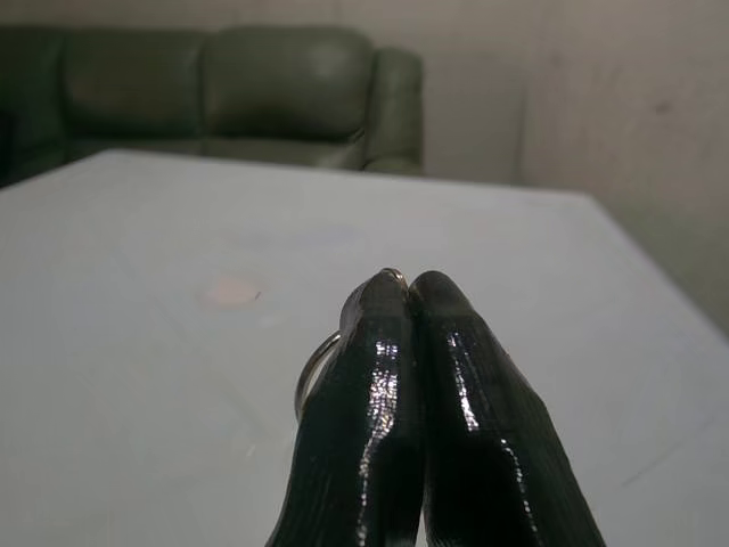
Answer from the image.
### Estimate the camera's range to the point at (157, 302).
Around 353 millimetres

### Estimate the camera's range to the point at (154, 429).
Around 244 millimetres

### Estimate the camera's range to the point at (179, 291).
Around 368 millimetres

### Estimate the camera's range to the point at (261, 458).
Around 231 millimetres

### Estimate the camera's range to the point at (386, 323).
Around 73 millimetres

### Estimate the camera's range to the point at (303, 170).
Around 878 millimetres

